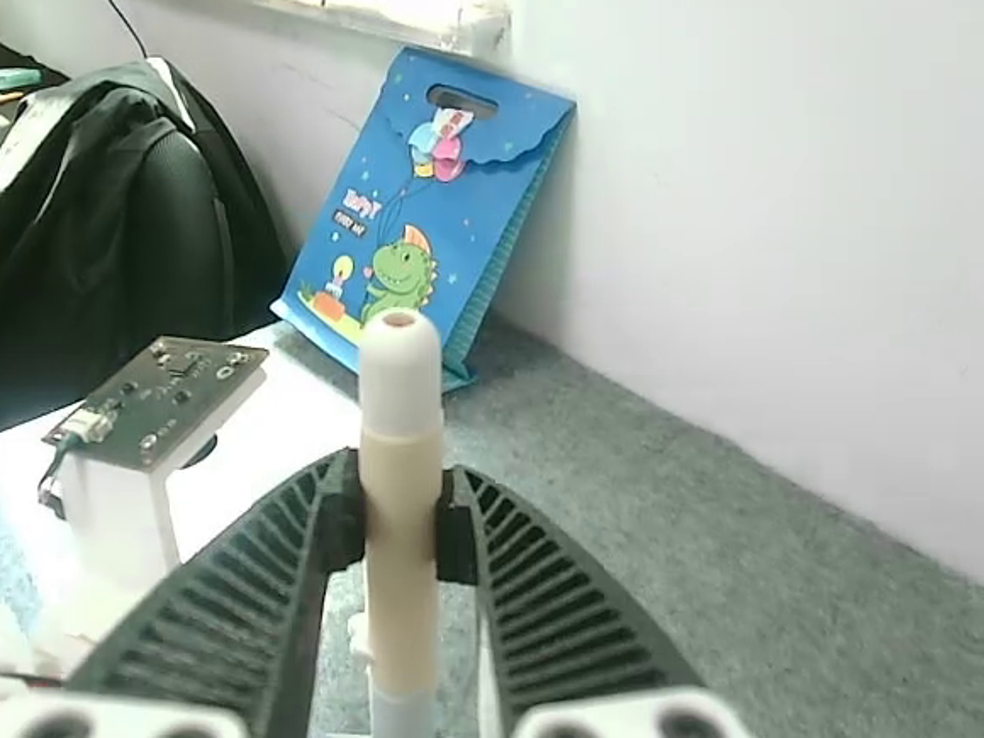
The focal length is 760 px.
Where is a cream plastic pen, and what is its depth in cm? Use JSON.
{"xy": [401, 346], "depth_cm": 11.2}
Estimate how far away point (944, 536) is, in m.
0.48
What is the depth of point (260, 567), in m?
0.10
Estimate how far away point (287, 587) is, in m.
0.10
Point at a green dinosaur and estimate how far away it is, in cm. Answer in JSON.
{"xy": [404, 270], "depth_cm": 67.7}
